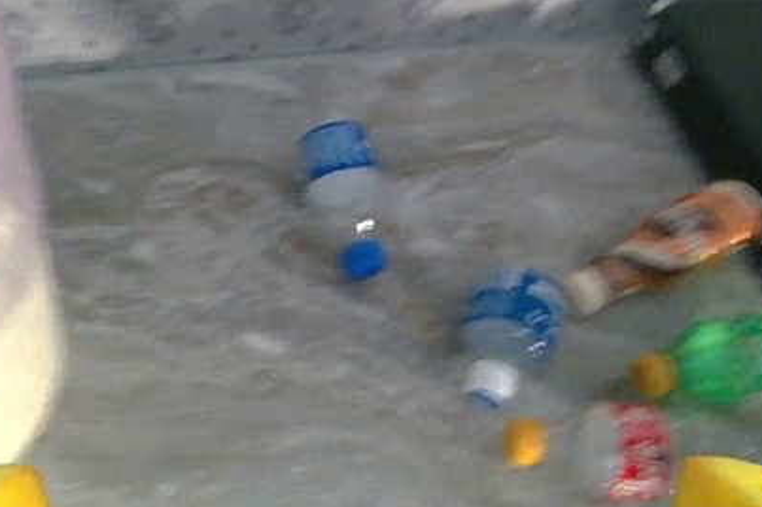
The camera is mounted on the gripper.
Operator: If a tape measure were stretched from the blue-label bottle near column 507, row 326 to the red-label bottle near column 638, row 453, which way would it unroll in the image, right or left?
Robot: right
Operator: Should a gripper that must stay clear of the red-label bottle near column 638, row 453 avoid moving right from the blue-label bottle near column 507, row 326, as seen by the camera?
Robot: yes
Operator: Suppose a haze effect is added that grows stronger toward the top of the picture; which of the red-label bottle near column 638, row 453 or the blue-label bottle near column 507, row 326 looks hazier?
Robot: the blue-label bottle
